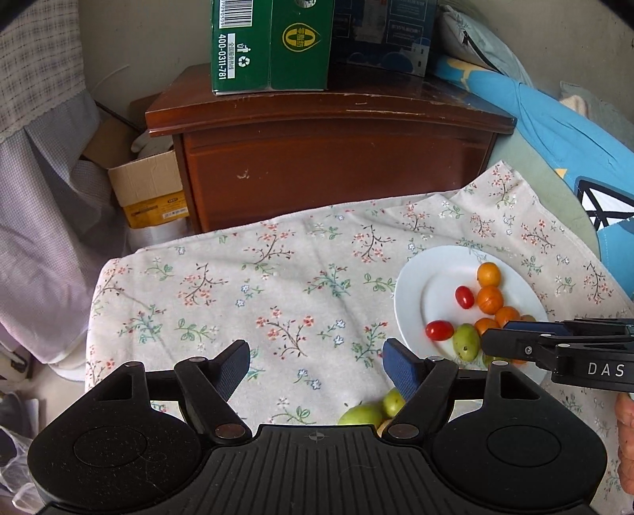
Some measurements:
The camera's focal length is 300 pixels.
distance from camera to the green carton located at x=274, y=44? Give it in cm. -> Approx. 21.0 centimeters
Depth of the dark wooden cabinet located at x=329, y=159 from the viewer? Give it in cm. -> Approx. 33.5 centimeters
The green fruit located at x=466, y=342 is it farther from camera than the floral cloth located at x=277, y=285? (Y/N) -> N
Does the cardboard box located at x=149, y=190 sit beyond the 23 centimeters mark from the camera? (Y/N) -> Y
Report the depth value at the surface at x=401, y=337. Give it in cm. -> Approx. 27.6 centimeters
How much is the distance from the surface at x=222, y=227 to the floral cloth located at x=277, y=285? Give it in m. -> Approx. 0.123 meters
